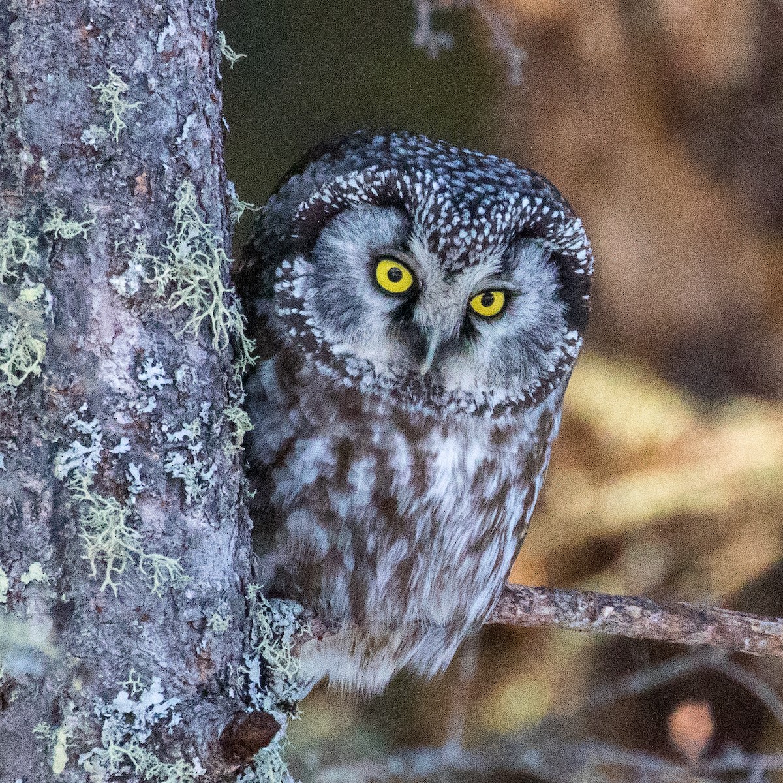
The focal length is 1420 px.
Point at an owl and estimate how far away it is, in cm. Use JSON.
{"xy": [406, 389], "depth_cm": 36.9}
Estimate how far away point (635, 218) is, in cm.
54.2
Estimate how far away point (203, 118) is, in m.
0.320
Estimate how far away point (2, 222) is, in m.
0.301
